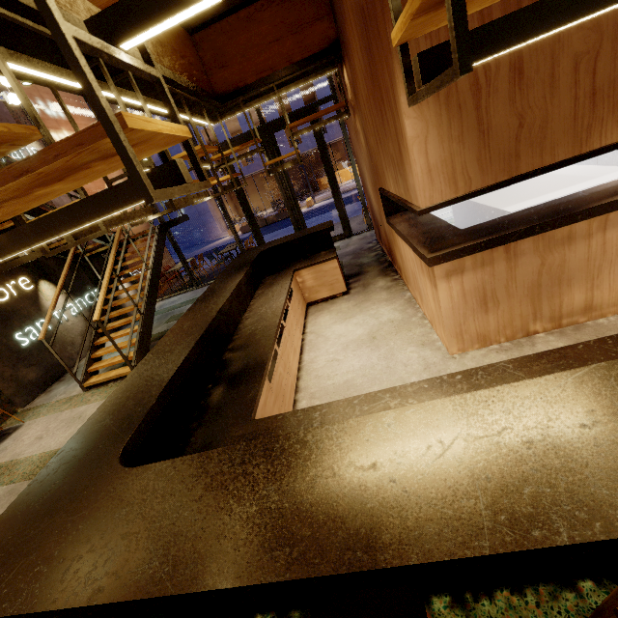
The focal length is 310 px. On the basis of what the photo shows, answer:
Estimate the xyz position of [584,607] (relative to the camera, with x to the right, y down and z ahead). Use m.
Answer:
(1.36, 1.47, 1.52)

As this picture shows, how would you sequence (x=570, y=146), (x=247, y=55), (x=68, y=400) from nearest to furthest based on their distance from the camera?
(x=570, y=146)
(x=247, y=55)
(x=68, y=400)

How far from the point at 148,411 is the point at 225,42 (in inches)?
209

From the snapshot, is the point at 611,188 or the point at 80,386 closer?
the point at 611,188

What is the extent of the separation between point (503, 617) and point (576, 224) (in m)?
2.94

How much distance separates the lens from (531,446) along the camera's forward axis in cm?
109

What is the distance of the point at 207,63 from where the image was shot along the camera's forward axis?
4.76 metres

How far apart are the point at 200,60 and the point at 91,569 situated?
6008 mm

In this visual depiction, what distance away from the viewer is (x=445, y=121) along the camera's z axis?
2449mm

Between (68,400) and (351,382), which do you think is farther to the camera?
(68,400)

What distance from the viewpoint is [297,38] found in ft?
15.0

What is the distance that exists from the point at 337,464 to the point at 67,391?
728cm

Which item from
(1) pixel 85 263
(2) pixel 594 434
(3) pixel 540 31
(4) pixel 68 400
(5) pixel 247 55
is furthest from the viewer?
(1) pixel 85 263

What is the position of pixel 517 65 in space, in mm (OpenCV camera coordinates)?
(1532, -1795, 2275)

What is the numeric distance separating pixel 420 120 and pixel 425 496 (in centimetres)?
260

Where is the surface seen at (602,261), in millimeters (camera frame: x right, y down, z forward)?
(2723, -444, 2871)

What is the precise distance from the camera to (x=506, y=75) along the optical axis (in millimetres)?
2307

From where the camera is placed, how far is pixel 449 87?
2.35 metres

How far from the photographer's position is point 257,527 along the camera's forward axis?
118cm

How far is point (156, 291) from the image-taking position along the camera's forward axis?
698 centimetres

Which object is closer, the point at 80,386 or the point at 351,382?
the point at 351,382

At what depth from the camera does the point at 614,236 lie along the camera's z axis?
2.77m

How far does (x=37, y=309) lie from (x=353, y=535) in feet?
29.5
